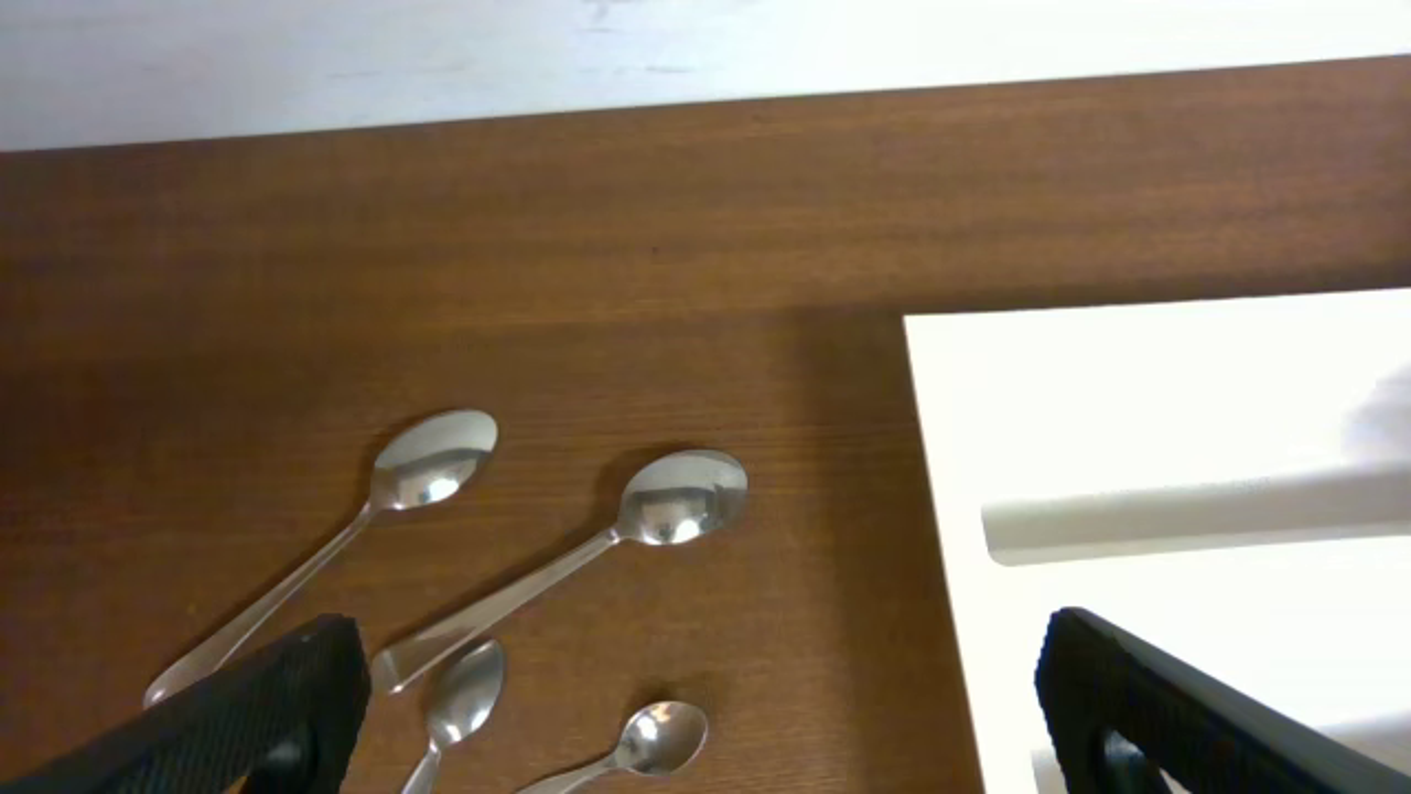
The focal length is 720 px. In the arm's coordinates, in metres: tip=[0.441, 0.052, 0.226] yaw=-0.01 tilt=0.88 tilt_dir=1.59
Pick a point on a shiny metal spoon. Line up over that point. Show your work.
Shiny metal spoon: pixel (433, 455)
Going straight down, the gripper lands at: (718, 698)
Offset right in the picture: about -0.137 m
Offset up in the picture: about 0.106 m
Picture right, in the arm's axes = (cos(yaw), sin(yaw)) = (cos(-0.01), sin(-0.01)) = (1.000, -0.010)
Picture up, in the arm's axes = (-sin(yaw), cos(yaw)) = (0.010, 1.000)
Move = offset right * picture right + offset up * picture up = -0.137 * (1.000, -0.010) + 0.106 * (0.010, 1.000) = (-0.136, 0.107) m
Target = tip + move = (0.441, 0.052) + (-0.136, 0.107) = (0.305, 0.159) m
Length of the move = sqrt((-0.136)^2 + 0.107^2) = 0.173 m
Lined up before moving (within 0.02 m)? 0.173 >= 0.02, so no
